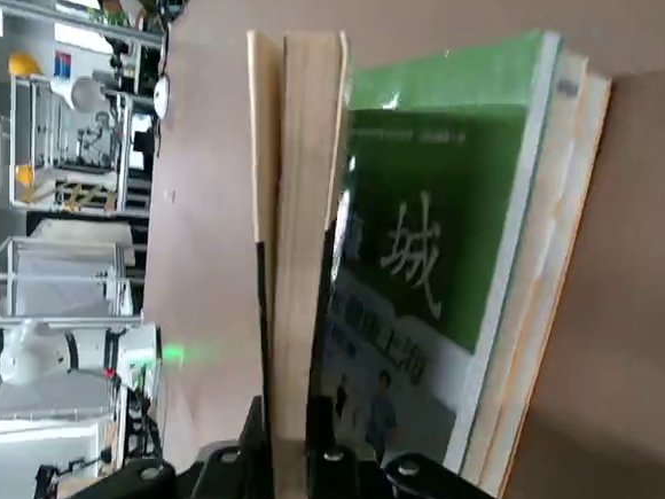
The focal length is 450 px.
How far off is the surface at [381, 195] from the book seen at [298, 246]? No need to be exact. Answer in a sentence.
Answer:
It comes to 5 inches.
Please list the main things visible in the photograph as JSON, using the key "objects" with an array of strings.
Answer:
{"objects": ["books", "black gripper", "table", "white robot arm", "metal frames", "yellow hard hats"]}
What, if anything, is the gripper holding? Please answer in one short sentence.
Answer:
The gripper is holding a book between its black fingers.
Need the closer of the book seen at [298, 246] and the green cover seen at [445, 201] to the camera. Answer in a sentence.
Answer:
The closer one is the book.
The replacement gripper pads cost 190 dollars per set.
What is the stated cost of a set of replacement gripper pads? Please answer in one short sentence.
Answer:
A set of replacement gripper pads costs 190 dollars.
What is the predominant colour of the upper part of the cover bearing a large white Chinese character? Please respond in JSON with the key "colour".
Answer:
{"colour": "green"}
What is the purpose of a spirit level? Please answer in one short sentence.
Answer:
A spirit level is used to check whether a surface is horizontal or vertical.
